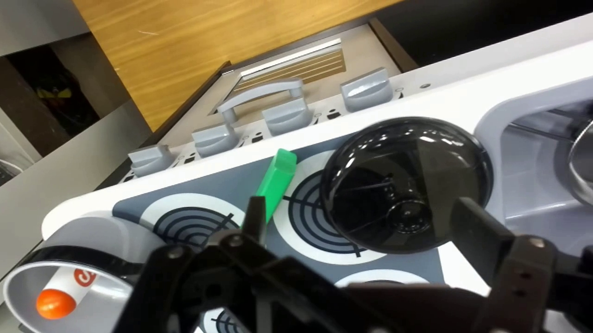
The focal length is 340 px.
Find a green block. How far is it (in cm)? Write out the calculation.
Location: (279, 175)
Edges: (262, 179), (285, 191)
Apparent size = √((285 - 262)² + (191 - 179)²) = 26 px
True size ≈ 1.7 cm
Distance from the camera = focal length · true size / apparent size = 340 · 1.7 / 26 = 22.2 cm
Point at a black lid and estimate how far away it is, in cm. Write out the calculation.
Location: (410, 164)
Edges: (320, 185), (492, 185)
Apparent size = 492 - 320 = 172 px
True size ≈ 11.9 cm
Distance from the camera = focal length · true size / apparent size = 340 · 11.9 / 172 = 23.5 cm
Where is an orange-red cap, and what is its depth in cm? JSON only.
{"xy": [56, 303], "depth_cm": 27.2}
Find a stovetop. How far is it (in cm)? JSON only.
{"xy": [194, 208], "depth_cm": 28.4}
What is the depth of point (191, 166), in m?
0.263
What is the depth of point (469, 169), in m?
0.233
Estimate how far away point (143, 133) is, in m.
0.964
